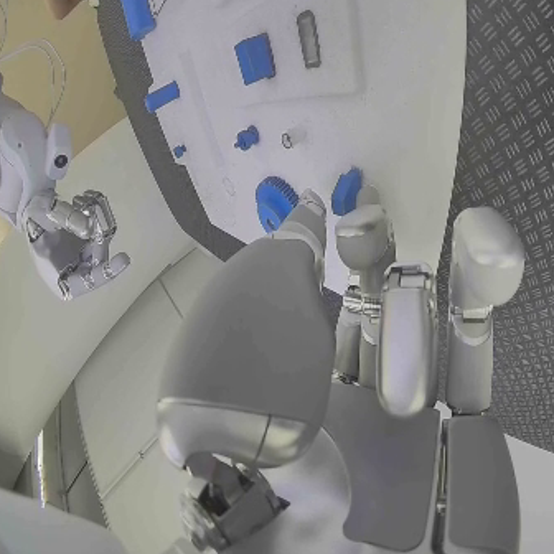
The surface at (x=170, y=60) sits 19.9 cm from the camera.
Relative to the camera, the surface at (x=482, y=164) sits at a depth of 7.2 cm.
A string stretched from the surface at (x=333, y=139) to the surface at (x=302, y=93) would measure 3.0 cm.
